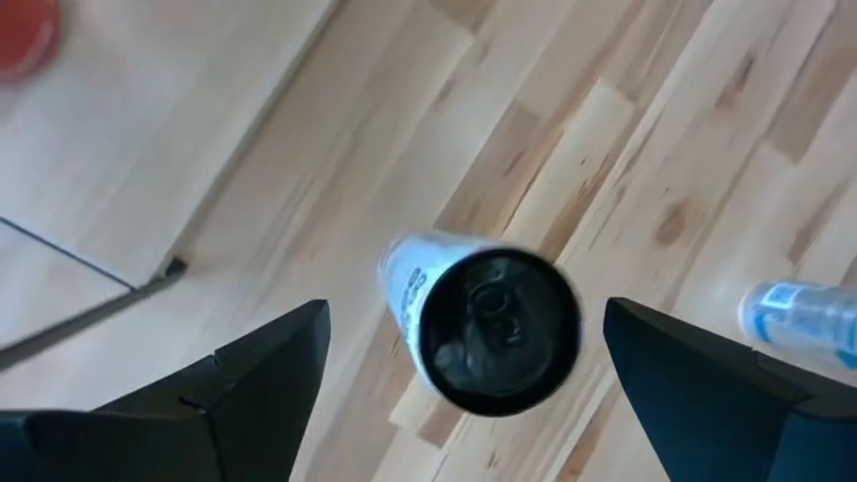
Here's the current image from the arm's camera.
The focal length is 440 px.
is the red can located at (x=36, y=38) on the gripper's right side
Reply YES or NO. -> NO
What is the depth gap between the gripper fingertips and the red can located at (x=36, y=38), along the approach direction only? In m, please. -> It's 0.11 m.
